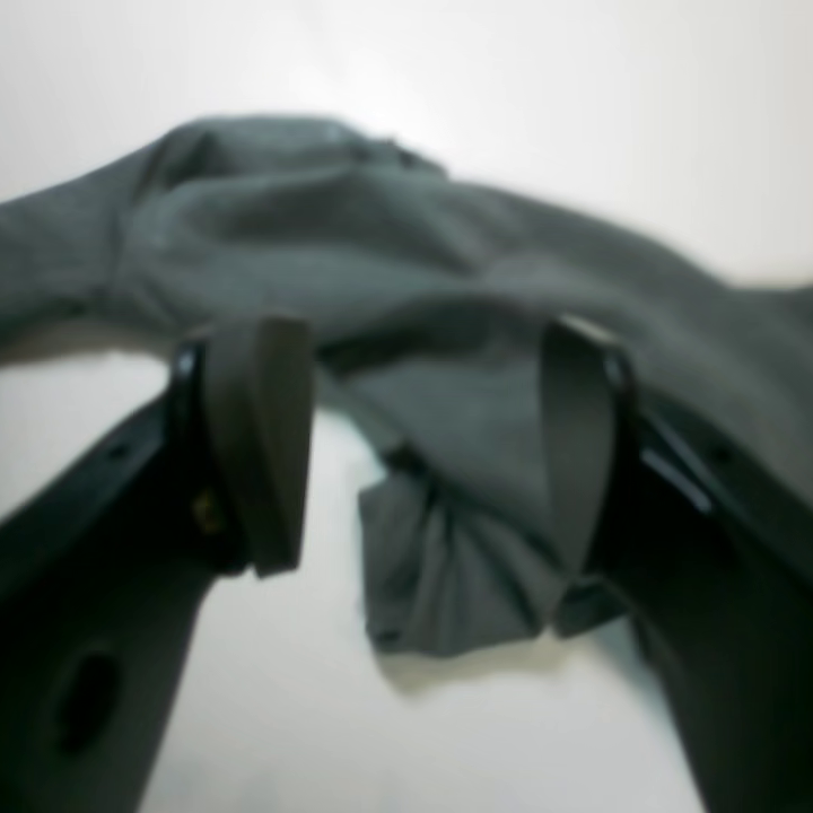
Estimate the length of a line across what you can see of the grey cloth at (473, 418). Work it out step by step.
True size ≈ 23.1 cm
Endpoints: (405, 649), (538, 202)
Size in pixels = √((538 - 405)² + (649 - 202)²) = 466 px
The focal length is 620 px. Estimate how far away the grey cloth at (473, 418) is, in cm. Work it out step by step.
Distance = focal length · true size / size in pixels = 620 · 23.1 / 466 = 30.7 cm
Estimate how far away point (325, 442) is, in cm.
30.4
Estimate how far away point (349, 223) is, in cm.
31.6
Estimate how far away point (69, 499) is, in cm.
7.1
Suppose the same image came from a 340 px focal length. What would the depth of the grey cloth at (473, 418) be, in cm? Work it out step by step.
Distance = focal length · true size / size in pixels = 340 · 23.1 / 466 = 16.9 cm
